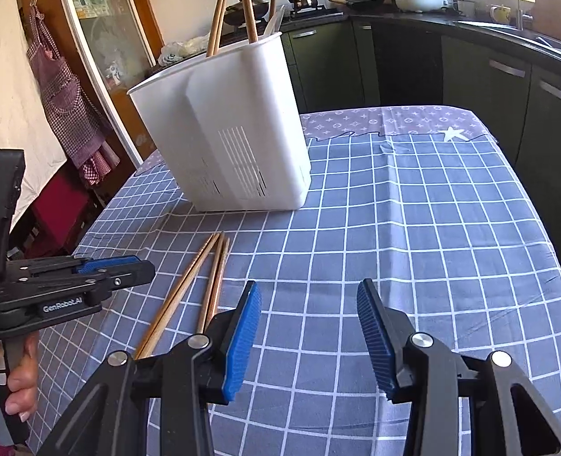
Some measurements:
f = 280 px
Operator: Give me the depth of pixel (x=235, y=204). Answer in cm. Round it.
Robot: About 28 cm.
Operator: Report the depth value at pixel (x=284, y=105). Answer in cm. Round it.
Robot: About 20 cm.
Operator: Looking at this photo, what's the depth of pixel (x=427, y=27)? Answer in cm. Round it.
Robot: About 68 cm.
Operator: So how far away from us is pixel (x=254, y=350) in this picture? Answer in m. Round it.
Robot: About 0.18 m.
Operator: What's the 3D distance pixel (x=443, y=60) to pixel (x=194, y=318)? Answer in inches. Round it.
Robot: About 40 in.
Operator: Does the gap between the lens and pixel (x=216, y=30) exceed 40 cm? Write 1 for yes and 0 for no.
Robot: 0
